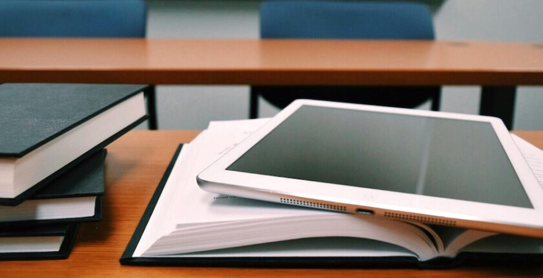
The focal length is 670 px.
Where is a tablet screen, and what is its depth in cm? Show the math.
Pixel: (390, 154)
Endpoints: (255, 144), (514, 170)
Span in pixels = √((514 - 255)² + (170 - 144)²) = 260 px
Physical span ≈ 14.4 cm
Distance from the camera = focal length · physical span / span in pixels = 670 · 14.4 / 260 = 37.1 cm
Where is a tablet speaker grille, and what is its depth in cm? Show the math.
Pixel: (421, 218)
Endpoints: (384, 214), (456, 224)
Span in pixels = √((456 - 384)² + (224 - 214)²) = 73 px
Physical span ≈ 3.3 cm
Distance from the camera = focal length · physical span / span in pixels = 670 · 3.3 / 73 = 30.3 cm
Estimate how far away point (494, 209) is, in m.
0.310
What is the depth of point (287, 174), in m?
0.340
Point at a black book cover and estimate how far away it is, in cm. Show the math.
Pixel: (77, 180)
Endpoints: (30, 199), (103, 167)
Span in pixels = √((103 - 30)² + (199 - 167)²) = 80 px
Physical span ≈ 4.2 cm
Distance from the camera = focal length · physical span / span in pixels = 670 · 4.2 / 80 = 35.2 cm
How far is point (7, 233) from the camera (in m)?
0.331
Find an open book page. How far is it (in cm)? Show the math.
Pixel: (253, 214)
Endpoints: (159, 201), (434, 245)
Span in pixels = √((434 - 159)² + (245 - 201)²) = 278 px
Physical span ≈ 13.7 cm
Distance from the camera = focal length · physical span / span in pixels = 670 · 13.7 / 278 = 33.0 cm
